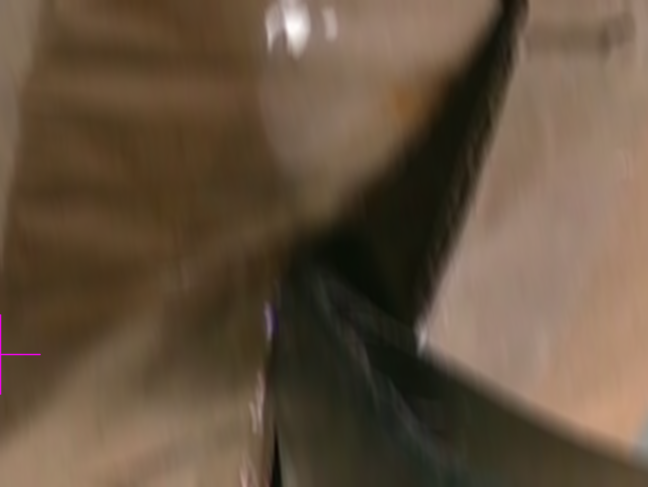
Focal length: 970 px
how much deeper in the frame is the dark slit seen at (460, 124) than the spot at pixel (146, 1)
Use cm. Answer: 2.6
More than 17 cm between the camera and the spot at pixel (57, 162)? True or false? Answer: False.
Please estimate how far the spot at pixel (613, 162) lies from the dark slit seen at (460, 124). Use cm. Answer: 2.1
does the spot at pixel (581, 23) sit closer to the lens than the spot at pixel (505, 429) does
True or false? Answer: False.
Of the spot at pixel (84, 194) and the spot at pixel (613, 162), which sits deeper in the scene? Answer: spot at pixel (613, 162)
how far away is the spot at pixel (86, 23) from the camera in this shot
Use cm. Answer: 8.6
